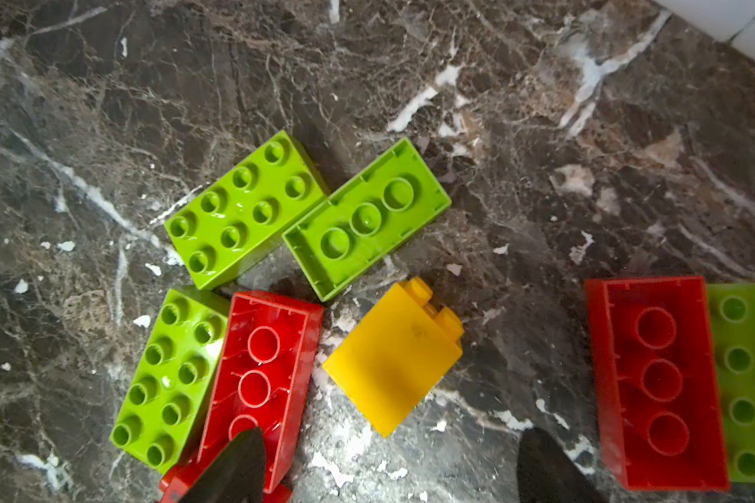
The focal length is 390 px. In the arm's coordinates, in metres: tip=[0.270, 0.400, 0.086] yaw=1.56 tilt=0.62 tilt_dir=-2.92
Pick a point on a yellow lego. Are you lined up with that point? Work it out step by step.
Yellow lego: pixel (401, 347)
Where the gripper would land if lowered straight down: (402, 401)
Offset right in the image ≈ 0.000 m
Offset up in the image ≈ 0.017 m
Image right, in the arm's axes = (cos(yaw), sin(yaw)) = (cos(1.56), sin(1.56)) = (0.011, 1.000)
Image up, in the arm's axes = (-sin(yaw), cos(yaw)) = (-1.000, 0.011)
Move = offset right · image right + offset up · image up = 0.000 · (0.011, 1.000) + 0.017 · (-1.000, 0.011) = (-0.017, 0.000) m
Target = tip + move = (0.270, 0.400) + (-0.017, 0.000) = (0.253, 0.400) m
Length of the move = √((-0.017)² + 0.000²) = 0.017 m
Lined up (within 0.02 m)? 0.017 < 0.02, so yes
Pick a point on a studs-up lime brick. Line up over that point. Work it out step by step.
Studs-up lime brick: pixel (226, 229)
Where the gripper would land if lowered straight down: (402, 401)
Offset right in the image ≈ -0.071 m
Offset up in the image ≈ 0.057 m
Image right, in the arm's axes = (cos(yaw), sin(yaw)) = (cos(1.56), sin(1.56)) = (0.011, 1.000)
Image up, in the arm's axes = (-sin(yaw), cos(yaw)) = (-1.000, 0.011)
Move = offset right · image right + offset up · image up = -0.071 · (0.011, 1.000) + 0.057 · (-1.000, 0.011) = (-0.058, -0.070) m
Target = tip + move = (0.270, 0.400) + (-0.058, -0.070) = (0.212, 0.330) m
Length of the move = √((-0.058)² + (-0.070)²) = 0.091 m
Lined up before the move (within 0.02 m)? 0.091 ≥ 0.02, so no
